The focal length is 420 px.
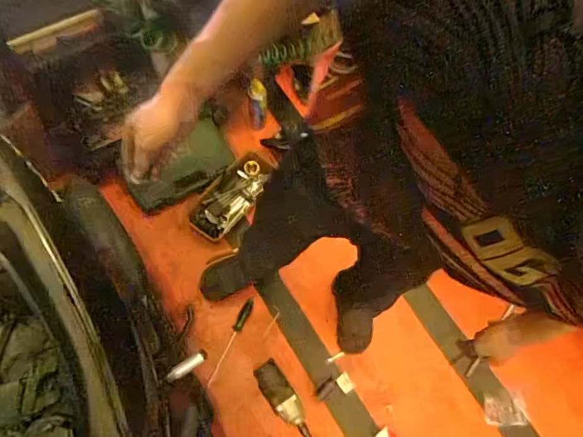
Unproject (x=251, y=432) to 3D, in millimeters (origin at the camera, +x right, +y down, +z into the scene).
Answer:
(-110, 591, 1159)

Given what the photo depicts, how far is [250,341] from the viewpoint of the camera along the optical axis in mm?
1324

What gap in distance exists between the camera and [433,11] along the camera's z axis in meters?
0.188

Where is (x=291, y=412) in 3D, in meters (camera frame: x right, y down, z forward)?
(-0.001, 0.473, 1.028)

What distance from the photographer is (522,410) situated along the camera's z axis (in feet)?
4.061

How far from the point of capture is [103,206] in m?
1.007

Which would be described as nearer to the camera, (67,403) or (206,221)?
(67,403)

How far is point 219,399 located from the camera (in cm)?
119.5

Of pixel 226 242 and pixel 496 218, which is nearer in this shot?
pixel 496 218

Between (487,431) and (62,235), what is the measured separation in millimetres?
1282

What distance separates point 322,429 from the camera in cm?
123.4

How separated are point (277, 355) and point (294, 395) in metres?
0.277

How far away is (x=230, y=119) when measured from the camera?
4.804 ft

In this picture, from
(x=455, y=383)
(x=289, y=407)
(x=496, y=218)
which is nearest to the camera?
(x=496, y=218)

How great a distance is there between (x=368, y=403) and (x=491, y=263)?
1118mm

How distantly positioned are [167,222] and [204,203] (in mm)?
148

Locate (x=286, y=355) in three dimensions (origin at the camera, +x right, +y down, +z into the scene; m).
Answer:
(-0.017, 0.429, 1.315)

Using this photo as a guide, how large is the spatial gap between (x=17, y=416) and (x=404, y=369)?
1.033 meters

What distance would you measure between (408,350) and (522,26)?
129.4cm

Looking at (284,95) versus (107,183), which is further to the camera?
(284,95)

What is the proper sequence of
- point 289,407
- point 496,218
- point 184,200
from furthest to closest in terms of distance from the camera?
point 184,200 > point 289,407 > point 496,218

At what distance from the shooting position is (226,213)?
1.441 meters

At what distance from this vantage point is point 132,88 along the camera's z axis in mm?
1487
